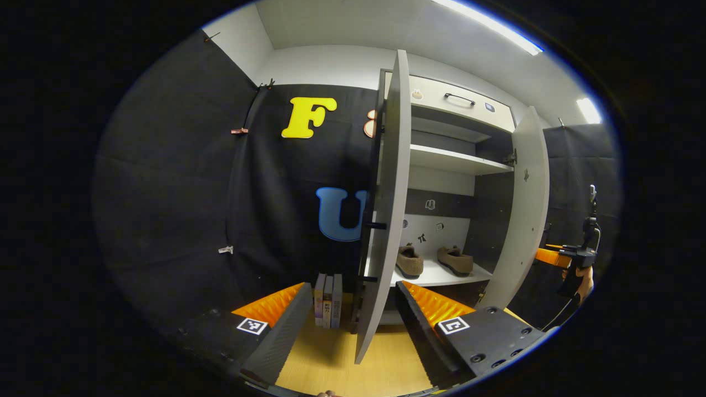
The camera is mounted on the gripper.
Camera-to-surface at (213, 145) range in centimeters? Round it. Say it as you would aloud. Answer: Sixty-three centimetres.
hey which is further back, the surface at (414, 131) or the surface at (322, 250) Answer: The surface at (322, 250).
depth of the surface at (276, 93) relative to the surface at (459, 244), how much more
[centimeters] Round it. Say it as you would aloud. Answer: Fifteen centimetres.
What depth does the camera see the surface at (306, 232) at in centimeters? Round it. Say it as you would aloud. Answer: Ninety-seven centimetres.
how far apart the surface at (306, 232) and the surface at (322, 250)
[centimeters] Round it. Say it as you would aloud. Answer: Sixteen centimetres.
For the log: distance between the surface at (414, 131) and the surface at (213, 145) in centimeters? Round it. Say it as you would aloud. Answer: Ninety-eight centimetres.
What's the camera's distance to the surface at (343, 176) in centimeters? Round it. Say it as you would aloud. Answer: Ninety-nine centimetres.
